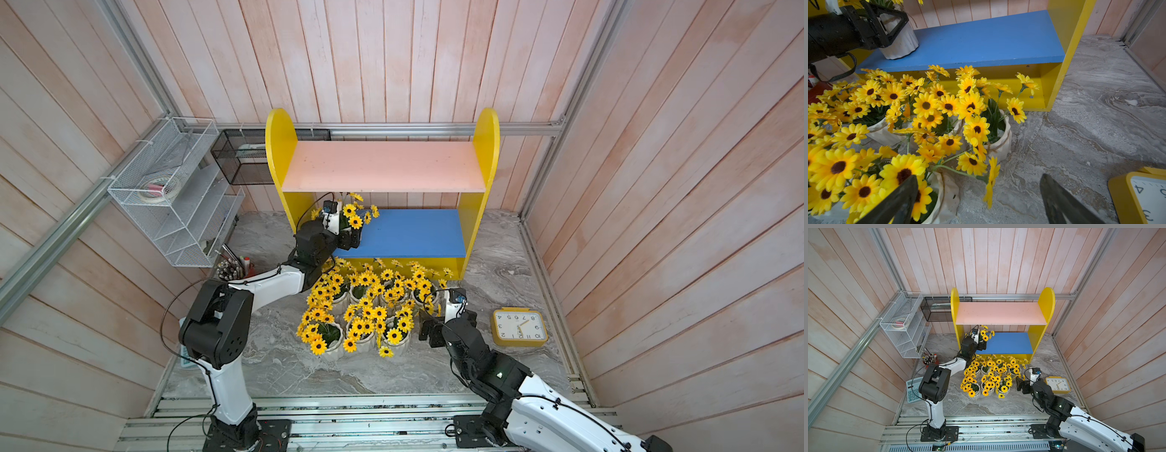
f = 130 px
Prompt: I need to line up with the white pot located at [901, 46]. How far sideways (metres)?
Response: My estimate is 0.197 meters to the left.

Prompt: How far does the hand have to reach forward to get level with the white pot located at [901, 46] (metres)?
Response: Around 0.279 meters to go.

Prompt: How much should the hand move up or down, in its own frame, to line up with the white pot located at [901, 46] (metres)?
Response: I'd say 0.082 meters up.

